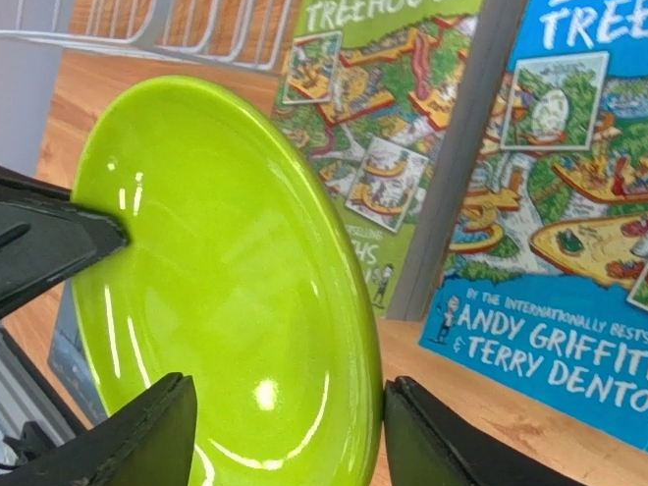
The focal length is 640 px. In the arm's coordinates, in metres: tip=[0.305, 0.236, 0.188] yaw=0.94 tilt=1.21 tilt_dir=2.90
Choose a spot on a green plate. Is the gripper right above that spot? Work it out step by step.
Green plate: at (226, 300)
Where the gripper would land: (347, 390)
Offset right in the picture ≈ -0.054 m
Offset up in the picture ≈ 0.032 m
Picture right, in the arm's axes = (cos(yaw), sin(yaw)) = (cos(0.94), sin(0.94)) = (0.590, 0.808)
Picture up, in the arm's axes = (-sin(yaw), cos(yaw)) = (-0.808, 0.590)
Move = offset right × picture right + offset up × picture up = -0.054 × (0.590, 0.808) + 0.032 × (-0.808, 0.590) = (-0.058, -0.025) m
New position = tip + move = (0.305, 0.236) + (-0.058, -0.025) = (0.247, 0.211) m
Distance to move = √((-0.058)² + (-0.025)²) = 0.063 m
Lined up (within 0.02 m)? 0.063 ≥ 0.02, so no
